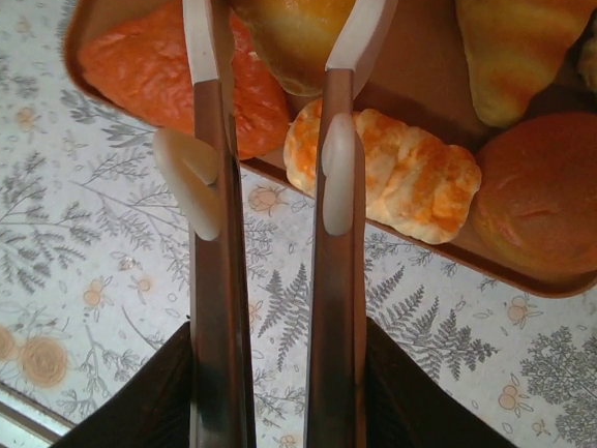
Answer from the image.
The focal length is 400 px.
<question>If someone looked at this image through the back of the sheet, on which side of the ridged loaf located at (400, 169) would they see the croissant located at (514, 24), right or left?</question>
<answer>left</answer>
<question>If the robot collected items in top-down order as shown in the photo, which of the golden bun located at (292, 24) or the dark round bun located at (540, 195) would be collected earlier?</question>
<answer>the golden bun</answer>
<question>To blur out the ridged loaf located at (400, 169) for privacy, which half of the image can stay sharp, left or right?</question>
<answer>left</answer>
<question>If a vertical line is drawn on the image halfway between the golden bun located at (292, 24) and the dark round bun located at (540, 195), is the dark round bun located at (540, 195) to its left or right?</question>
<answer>right</answer>
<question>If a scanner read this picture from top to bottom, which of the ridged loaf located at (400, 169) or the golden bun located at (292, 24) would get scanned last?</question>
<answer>the ridged loaf</answer>
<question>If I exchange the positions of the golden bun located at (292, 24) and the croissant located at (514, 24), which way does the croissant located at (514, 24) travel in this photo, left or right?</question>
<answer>left</answer>
